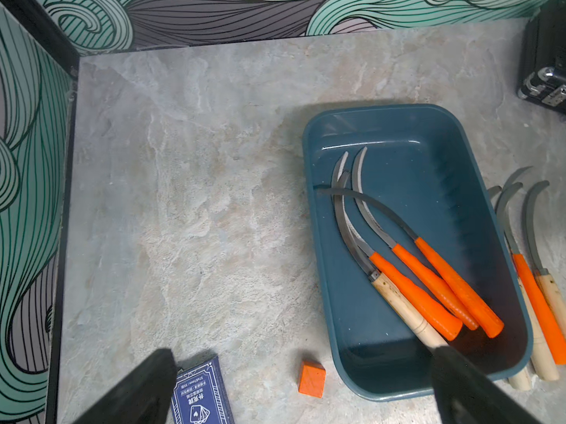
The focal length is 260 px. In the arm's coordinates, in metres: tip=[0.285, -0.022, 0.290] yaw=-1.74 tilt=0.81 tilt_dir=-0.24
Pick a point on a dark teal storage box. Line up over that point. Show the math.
Dark teal storage box: pixel (411, 132)
Where the gripper would land: (289, 316)
Error right in the picture ≈ 0.201 m
Error up in the picture ≈ 0.271 m
Picture right, in the arm's axes = (cos(yaw), sin(yaw)) = (cos(-1.74), sin(-1.74)) = (-0.168, -0.986)
Picture up, in the arm's axes = (-sin(yaw), cos(yaw)) = (0.986, -0.168)
Move = error right × picture right + error up × picture up = 0.201 × (-0.168, -0.986) + 0.271 × (0.986, -0.168) = (0.233, -0.244) m
Goal = tip + move = (0.285, -0.022) + (0.233, -0.244) = (0.518, -0.266) m
Distance to move = √(0.233² + (-0.244)²) = 0.337 m
Lined up already (within 0.02 m)? 0.337 ≥ 0.02, so no
